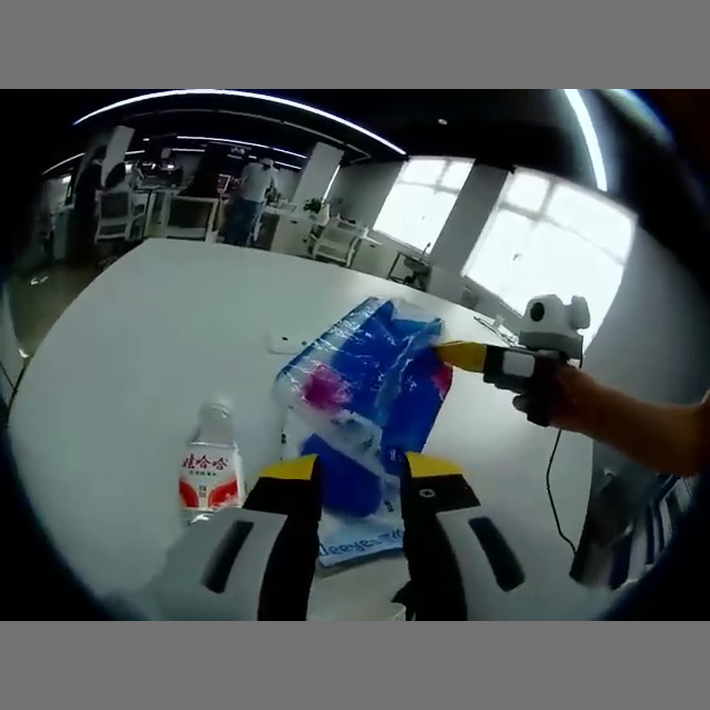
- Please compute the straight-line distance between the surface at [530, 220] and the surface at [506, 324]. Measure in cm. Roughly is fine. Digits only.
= 129
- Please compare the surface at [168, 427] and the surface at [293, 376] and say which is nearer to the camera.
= surface at [293, 376]
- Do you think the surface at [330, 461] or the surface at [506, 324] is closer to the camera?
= surface at [330, 461]
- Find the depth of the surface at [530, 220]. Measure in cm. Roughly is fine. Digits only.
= 180
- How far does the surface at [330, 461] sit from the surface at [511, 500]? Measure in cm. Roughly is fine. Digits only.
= 29
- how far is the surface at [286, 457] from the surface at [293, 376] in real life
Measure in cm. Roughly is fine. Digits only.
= 10
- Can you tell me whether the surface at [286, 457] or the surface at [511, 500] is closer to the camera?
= surface at [286, 457]
